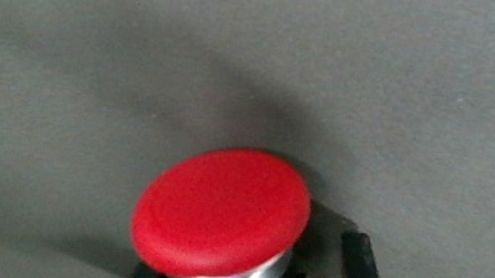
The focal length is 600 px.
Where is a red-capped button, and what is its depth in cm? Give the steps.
Pixel: (225, 210)
Edges: (132, 220), (308, 206)
Span in the image = sqrt((308 - 132)^2 + (220 - 206)^2) = 177 px
Physical span ≈ 3.5 cm
Distance from the camera = focal length * physical span / span in the image = 600 * 3.5 / 177 = 11.9 cm
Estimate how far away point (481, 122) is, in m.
0.14
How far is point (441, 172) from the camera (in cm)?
14.7
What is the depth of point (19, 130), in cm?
14.1
